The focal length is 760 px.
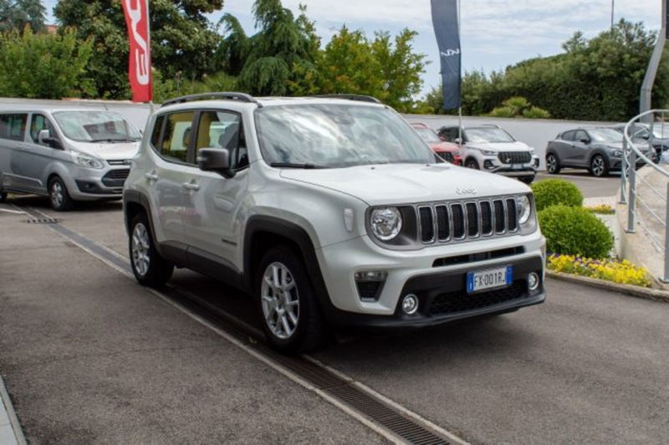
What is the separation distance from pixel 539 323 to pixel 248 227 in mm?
2552

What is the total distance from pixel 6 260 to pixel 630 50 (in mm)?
37384

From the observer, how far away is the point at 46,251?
32.3 feet

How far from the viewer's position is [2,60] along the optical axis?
25094 mm

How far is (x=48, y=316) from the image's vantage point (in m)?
6.46

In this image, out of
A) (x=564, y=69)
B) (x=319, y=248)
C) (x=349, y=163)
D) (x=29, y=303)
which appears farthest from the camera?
(x=564, y=69)

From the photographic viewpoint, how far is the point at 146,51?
17.5 metres

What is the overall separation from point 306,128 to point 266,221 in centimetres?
103

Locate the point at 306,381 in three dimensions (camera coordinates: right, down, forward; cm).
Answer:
(-18, 102, 484)

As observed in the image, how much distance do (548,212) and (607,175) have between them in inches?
618

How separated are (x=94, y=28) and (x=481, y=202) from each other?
115ft

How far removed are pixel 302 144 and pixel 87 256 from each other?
15.7 ft

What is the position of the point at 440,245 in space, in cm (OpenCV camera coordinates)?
(68, 15, 489)

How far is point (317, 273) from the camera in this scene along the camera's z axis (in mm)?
4855

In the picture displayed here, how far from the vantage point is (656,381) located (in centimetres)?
485

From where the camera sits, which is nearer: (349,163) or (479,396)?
(479,396)

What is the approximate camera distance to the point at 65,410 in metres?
4.36

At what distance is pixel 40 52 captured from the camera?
2356cm

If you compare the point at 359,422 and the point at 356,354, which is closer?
the point at 359,422

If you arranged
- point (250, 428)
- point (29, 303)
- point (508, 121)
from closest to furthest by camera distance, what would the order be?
point (250, 428) → point (29, 303) → point (508, 121)

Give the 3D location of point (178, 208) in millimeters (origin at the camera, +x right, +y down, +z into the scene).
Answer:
(-1366, -121, 6621)

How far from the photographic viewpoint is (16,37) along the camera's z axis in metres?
27.5
